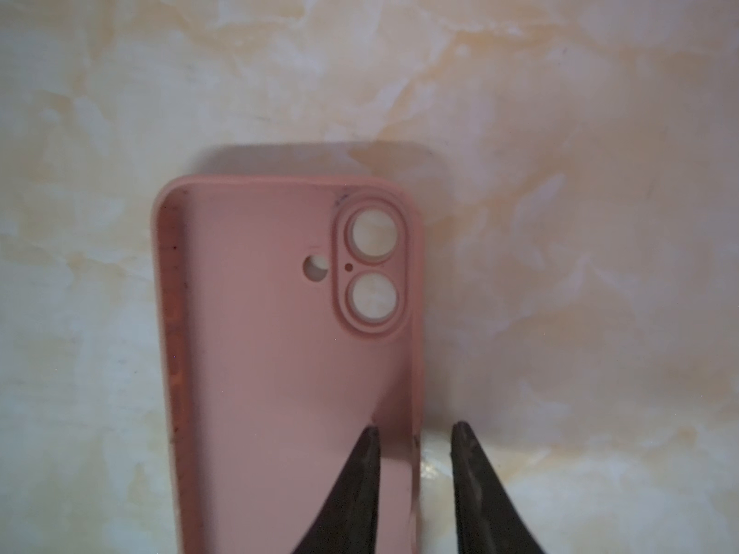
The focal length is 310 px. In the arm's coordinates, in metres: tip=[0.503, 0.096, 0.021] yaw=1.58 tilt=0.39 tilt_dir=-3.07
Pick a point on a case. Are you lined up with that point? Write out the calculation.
Case: pixel (284, 372)
Where the gripper would land: (411, 430)
Offset right in the image: about -0.041 m
Offset up in the image: about 0.017 m
Image right, in the arm's axes = (cos(yaw), sin(yaw)) = (cos(1.58), sin(1.58)) = (-0.009, 1.000)
Image up, in the arm's axes = (-sin(yaw), cos(yaw)) = (-1.000, -0.009)
Move = offset right * image right + offset up * image up = -0.041 * (-0.009, 1.000) + 0.017 * (-1.000, -0.009) = (-0.017, -0.041) m
Target = tip + move = (0.503, 0.096) + (-0.017, -0.041) = (0.486, 0.055) m
Length of the move = sqrt((-0.017)^2 + (-0.041)^2) = 0.044 m
Lined up (within 0.02 m)? 0.044 >= 0.02, so no
